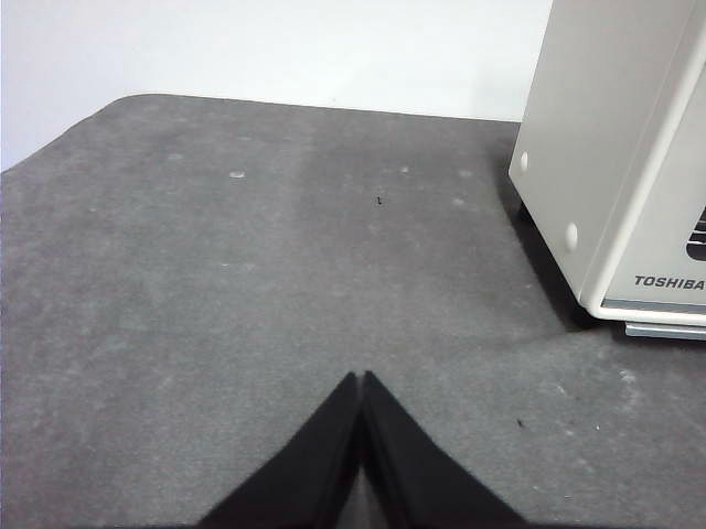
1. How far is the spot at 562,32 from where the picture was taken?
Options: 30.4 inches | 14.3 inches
14.3 inches
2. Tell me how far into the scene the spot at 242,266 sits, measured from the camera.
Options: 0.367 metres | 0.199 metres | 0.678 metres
0.367 metres
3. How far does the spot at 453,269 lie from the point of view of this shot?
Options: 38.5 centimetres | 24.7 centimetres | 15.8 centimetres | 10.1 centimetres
38.5 centimetres
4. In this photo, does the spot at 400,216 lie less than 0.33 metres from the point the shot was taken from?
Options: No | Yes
No
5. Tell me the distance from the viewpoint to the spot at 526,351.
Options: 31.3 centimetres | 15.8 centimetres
31.3 centimetres
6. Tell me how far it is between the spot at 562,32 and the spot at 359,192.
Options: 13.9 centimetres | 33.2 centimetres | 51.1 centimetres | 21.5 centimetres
21.5 centimetres
